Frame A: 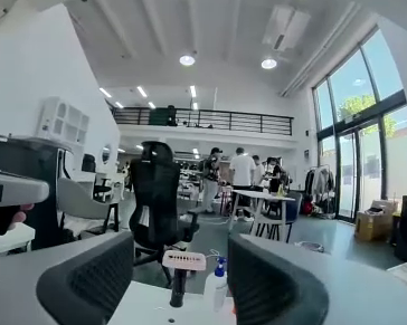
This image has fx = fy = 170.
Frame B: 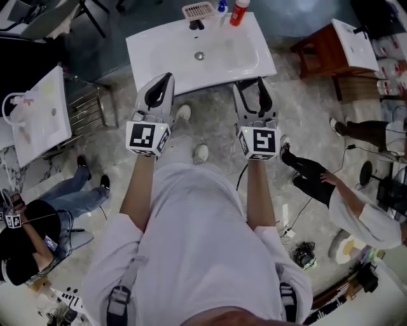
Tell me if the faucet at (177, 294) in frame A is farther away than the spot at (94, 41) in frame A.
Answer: No.
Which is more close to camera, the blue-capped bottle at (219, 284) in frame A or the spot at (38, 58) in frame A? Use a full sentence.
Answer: In the depth comparison of the blue-capped bottle at (219, 284) in frame A and the spot at (38, 58) in frame A, the closer one is the blue-capped bottle at (219, 284) in frame A.
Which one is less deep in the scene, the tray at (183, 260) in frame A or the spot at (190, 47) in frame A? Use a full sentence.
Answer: When the tray at (183, 260) in frame A and the spot at (190, 47) in frame A are compared by distance to the camera, the closer is the tray at (183, 260) in frame A.
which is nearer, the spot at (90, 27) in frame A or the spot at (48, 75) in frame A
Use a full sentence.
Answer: For the spot at (90, 27) in frame A versus the spot at (48, 75) in frame A, closer to the camera is the spot at (48, 75) in frame A.
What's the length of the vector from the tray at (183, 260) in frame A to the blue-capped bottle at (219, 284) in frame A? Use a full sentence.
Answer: The Euclidean distance from the tray at (183, 260) in frame A to the blue-capped bottle at (219, 284) in frame A measures 0.4 feet.
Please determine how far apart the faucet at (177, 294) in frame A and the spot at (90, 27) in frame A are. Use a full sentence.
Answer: The direct distance between the faucet at (177, 294) in frame A and the spot at (90, 27) in frame A works out to 25.3 feet.
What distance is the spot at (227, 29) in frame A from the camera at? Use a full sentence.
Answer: The distance from the camera to the spot at (227, 29) in frame A is 15.8 feet.
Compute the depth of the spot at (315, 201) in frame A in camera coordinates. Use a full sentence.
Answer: The scene depth at the spot at (315, 201) in frame A is 16.3 feet.
